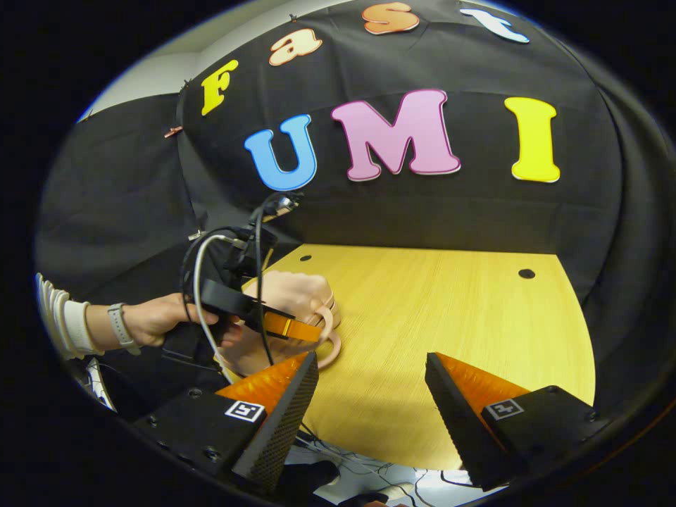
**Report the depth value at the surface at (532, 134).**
356 mm

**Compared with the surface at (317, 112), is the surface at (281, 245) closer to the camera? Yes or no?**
no

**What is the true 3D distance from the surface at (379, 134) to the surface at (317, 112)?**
230 mm

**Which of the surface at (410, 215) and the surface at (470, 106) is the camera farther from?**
the surface at (410, 215)

